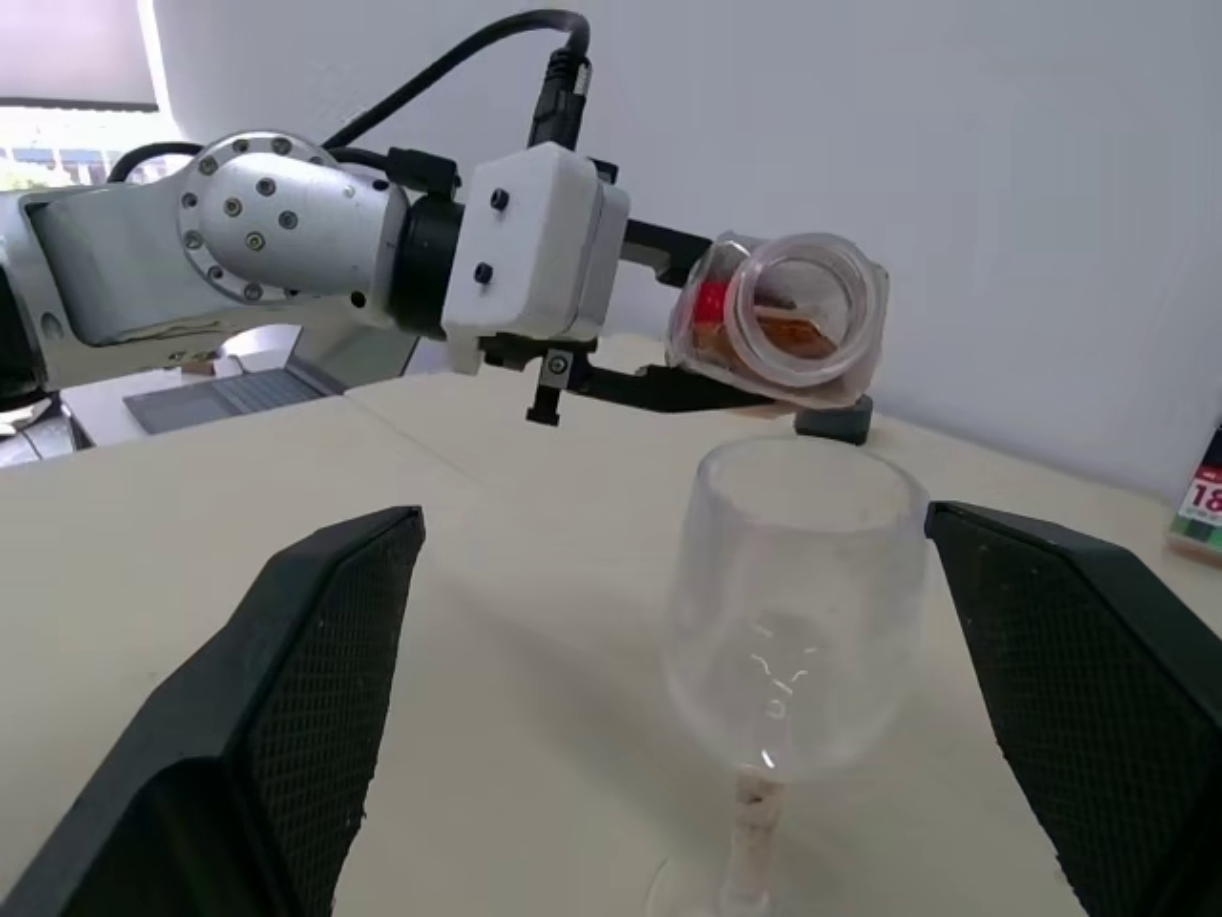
Measured from the camera, the bottle located at (x=778, y=316) is 20.6 cm away.
From the image, the width of the bottle located at (x=778, y=316) is estimated at 5.5 cm.
